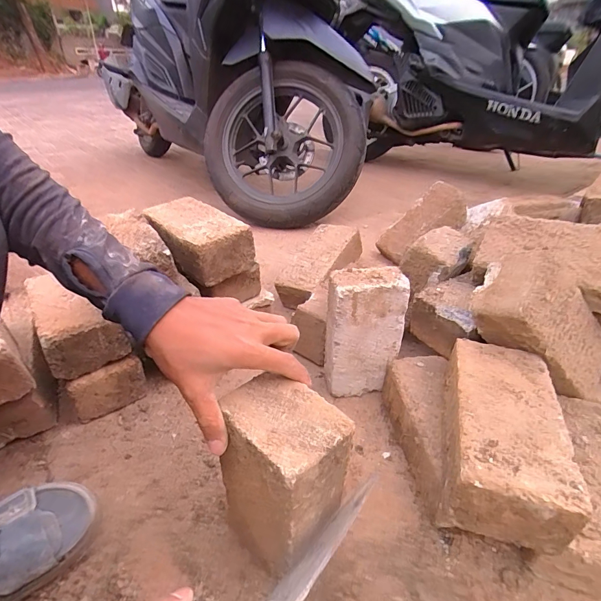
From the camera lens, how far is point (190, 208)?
2.251ft

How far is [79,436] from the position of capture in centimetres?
55.3

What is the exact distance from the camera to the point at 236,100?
121.2 cm

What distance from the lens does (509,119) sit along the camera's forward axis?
1.35 metres

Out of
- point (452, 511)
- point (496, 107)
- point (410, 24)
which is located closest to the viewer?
point (452, 511)

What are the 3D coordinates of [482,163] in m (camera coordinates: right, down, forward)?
(0.945, -0.713, 1.945)

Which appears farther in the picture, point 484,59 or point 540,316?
point 484,59

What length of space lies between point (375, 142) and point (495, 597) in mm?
1981

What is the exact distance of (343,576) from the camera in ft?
1.31

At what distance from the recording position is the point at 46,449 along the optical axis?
0.53 meters

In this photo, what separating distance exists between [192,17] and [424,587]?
4.924ft

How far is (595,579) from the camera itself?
36.9 cm

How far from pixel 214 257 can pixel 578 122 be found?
1.40m

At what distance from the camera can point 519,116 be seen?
1332 millimetres

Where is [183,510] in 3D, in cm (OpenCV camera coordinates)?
(-14.4, 25.8, 46.0)

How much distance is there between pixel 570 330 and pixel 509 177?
1.73 metres

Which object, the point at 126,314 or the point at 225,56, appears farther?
the point at 225,56

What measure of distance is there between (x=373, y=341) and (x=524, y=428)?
227 mm

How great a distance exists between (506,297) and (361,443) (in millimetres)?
280

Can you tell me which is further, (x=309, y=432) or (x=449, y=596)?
(x=449, y=596)

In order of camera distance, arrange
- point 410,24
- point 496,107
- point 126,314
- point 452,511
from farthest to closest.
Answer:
1. point 410,24
2. point 496,107
3. point 452,511
4. point 126,314

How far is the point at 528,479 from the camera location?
32.3 centimetres

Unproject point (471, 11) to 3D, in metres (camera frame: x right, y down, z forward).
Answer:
(0.600, -1.012, 1.309)
